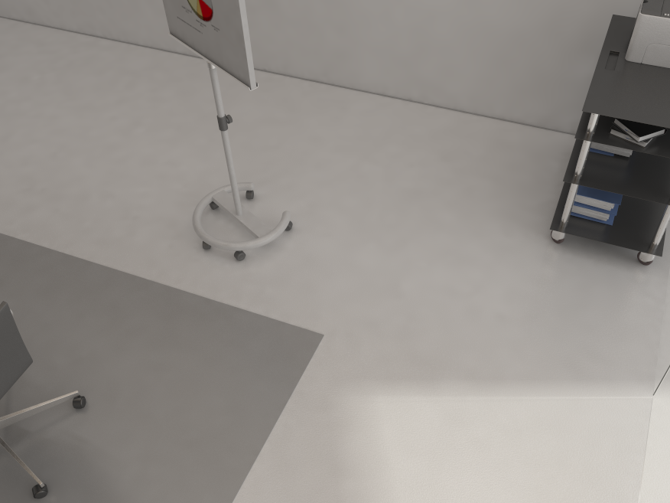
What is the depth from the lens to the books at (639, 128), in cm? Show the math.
Edges: (613, 122), (664, 133)
Physical size across the view ≈ 24.0 cm
Size in pixels = √((664 - 613)² + (133 - 122)²) = 52 px
Focal length ≈ 680 px
Depth = focal length × physical size / size in pixels = 680 × 24.0 / 52 = 313.8 cm
